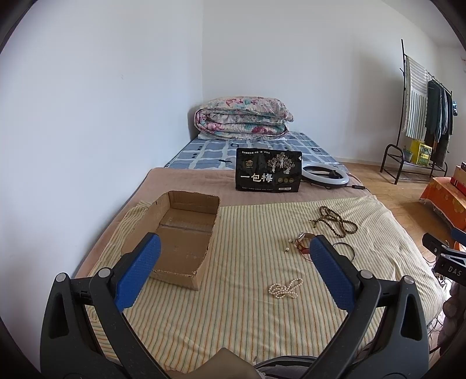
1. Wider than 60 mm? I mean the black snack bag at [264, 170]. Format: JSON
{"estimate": true}
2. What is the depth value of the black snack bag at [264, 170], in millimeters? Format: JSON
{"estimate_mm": 617}
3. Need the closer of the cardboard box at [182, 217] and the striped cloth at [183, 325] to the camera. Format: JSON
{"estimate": "striped cloth"}
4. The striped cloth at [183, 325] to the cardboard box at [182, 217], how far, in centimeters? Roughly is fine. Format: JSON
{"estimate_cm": 30}
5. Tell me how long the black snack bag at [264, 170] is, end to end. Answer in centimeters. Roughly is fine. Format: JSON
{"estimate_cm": 24}
